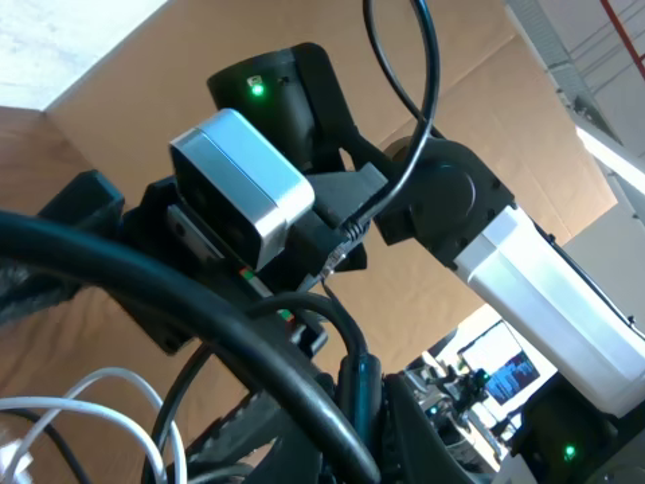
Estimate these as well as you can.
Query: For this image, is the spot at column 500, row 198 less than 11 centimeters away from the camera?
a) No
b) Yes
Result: a
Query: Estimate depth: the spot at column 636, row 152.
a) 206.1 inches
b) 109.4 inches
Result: b
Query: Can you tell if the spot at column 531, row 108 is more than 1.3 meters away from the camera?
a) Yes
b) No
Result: b
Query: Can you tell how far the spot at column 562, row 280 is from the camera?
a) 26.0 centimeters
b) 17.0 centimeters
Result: a
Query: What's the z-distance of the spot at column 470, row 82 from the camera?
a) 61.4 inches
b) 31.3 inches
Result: b
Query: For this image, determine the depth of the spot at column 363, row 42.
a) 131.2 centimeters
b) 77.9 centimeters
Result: b
